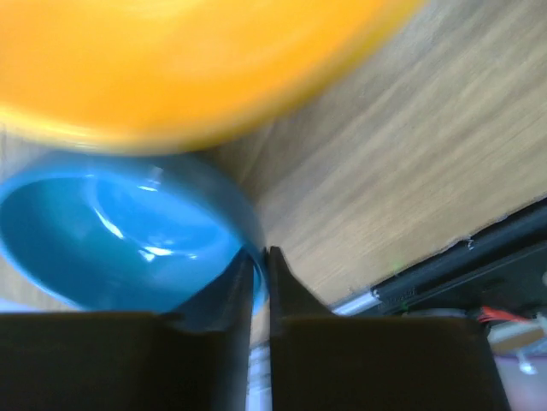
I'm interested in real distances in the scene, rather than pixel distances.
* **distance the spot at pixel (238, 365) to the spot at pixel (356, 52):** 10 centimeters
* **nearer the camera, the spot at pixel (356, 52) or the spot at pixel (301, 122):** the spot at pixel (356, 52)
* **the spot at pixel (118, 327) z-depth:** 3 centimeters
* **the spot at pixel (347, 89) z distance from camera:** 12 centimeters
